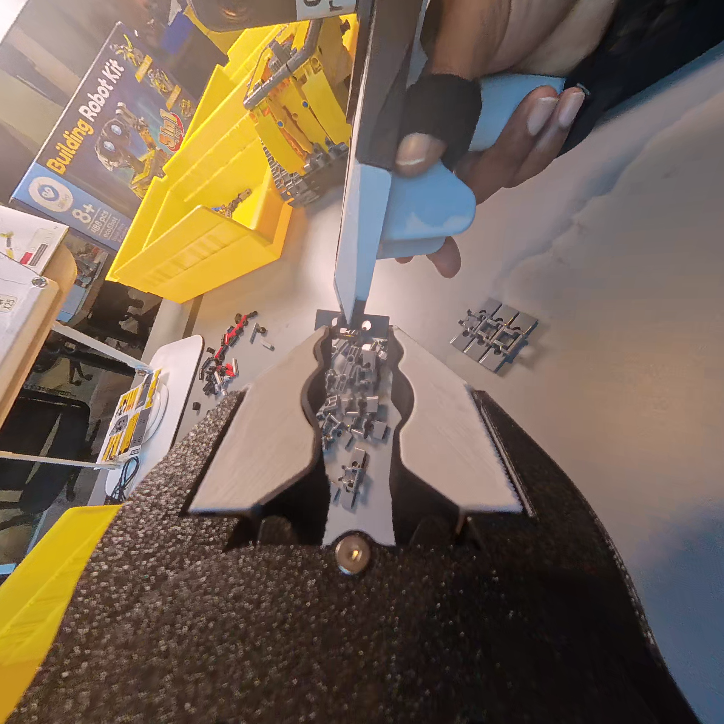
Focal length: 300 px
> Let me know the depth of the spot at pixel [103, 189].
Close to 50 cm.
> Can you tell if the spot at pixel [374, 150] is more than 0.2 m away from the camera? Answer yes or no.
No.
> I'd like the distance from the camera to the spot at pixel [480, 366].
19 cm from the camera.
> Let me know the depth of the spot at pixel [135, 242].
Looks like 49 cm.
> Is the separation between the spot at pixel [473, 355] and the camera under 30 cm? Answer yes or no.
Yes.
